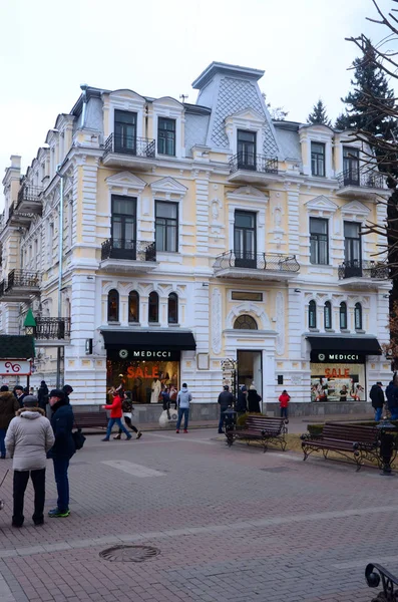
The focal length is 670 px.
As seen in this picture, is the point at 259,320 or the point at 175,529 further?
the point at 259,320

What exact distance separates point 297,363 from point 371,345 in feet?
13.9

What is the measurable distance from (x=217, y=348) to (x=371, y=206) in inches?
487

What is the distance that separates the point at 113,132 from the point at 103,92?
1972 mm

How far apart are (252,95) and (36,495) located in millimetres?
30203

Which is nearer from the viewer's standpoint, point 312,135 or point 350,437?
point 350,437

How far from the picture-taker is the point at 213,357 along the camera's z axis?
1262 inches

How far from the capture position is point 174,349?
101ft

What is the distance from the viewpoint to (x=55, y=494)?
39.8 ft

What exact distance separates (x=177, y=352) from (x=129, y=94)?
12196 millimetres

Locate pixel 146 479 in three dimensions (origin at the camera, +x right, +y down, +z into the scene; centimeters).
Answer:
(-106, 361, 1366)

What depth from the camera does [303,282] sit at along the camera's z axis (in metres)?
34.3

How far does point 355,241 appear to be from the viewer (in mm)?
36406

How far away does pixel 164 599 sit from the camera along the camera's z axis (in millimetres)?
6418

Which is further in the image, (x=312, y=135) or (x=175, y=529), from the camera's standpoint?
(x=312, y=135)

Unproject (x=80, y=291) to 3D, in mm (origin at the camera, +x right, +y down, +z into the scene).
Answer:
(-5211, -420, 29703)

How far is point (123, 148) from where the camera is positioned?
3070 centimetres

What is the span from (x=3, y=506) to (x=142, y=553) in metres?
3.55

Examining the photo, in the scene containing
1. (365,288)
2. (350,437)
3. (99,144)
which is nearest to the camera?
(350,437)

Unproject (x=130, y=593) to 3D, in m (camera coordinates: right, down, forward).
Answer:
(-0.67, 2.86, 6.60)

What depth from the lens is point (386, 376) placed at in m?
35.9

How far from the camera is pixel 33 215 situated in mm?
40719

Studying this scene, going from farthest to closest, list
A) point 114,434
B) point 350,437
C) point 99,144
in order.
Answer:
1. point 99,144
2. point 114,434
3. point 350,437
